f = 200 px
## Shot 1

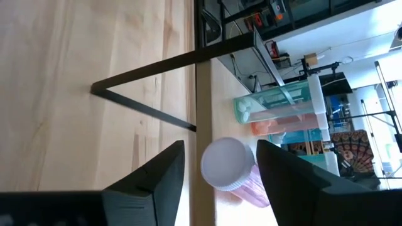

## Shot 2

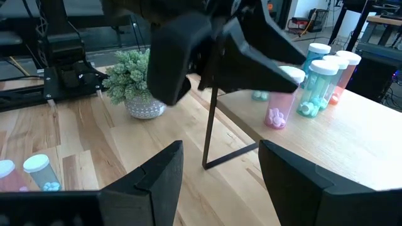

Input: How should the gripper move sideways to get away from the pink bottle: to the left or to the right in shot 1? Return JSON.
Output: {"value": "left"}
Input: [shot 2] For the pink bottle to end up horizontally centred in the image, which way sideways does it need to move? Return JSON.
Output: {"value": "left"}
